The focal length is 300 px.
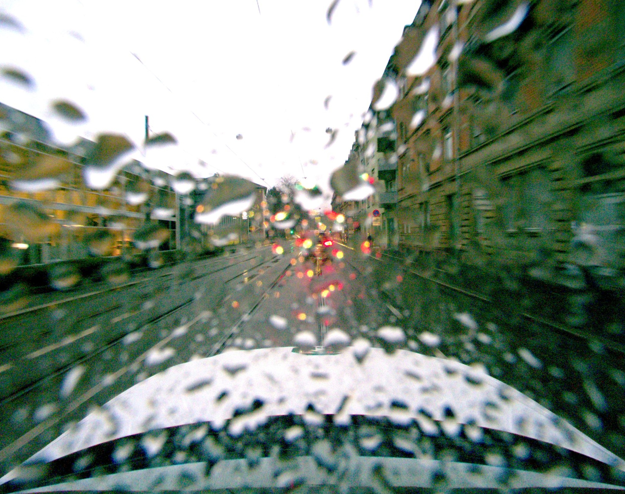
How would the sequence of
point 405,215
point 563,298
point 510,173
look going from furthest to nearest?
point 405,215 > point 510,173 > point 563,298

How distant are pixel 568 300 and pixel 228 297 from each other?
751 cm

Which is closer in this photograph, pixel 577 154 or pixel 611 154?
pixel 611 154

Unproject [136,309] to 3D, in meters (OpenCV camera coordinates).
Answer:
(-3.69, 1.28, 6.27)

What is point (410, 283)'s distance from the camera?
933 cm

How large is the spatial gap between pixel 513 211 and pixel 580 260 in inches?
176

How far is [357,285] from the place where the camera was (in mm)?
8996

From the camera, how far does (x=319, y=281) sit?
16.8 meters

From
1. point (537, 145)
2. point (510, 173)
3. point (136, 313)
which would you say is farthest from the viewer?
point (510, 173)

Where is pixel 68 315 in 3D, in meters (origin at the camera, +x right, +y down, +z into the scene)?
(-4.95, 1.36, 6.08)

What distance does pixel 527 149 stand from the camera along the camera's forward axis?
9.31 meters

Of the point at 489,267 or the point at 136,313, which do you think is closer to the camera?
the point at 136,313

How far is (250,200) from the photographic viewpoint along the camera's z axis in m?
77.8

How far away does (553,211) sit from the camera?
8.36 metres

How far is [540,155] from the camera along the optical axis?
8820 millimetres

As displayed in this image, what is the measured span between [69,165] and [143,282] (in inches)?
406

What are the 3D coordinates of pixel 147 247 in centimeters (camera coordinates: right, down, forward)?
(-1254, 1, 2253)

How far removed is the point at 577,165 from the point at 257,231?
7398 cm

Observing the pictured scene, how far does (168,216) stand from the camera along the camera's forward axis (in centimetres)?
2647

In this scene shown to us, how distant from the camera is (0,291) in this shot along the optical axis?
8.01 metres

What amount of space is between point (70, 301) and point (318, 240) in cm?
1141

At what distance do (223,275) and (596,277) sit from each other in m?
10.8

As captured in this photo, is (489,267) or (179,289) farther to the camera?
(489,267)
